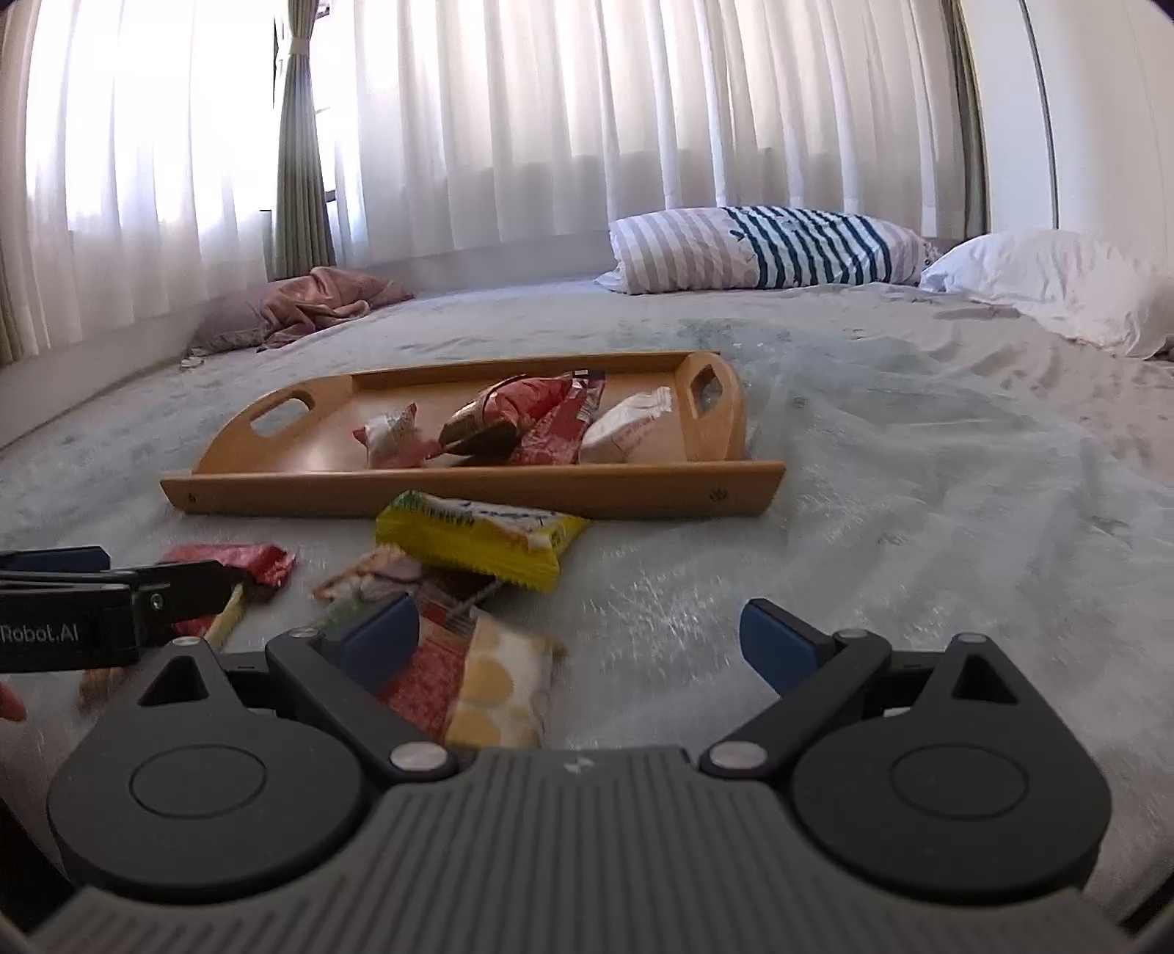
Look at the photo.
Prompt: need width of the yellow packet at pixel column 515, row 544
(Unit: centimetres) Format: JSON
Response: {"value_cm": 2.5}

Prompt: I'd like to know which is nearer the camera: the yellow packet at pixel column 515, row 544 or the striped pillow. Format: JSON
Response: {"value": "yellow packet"}

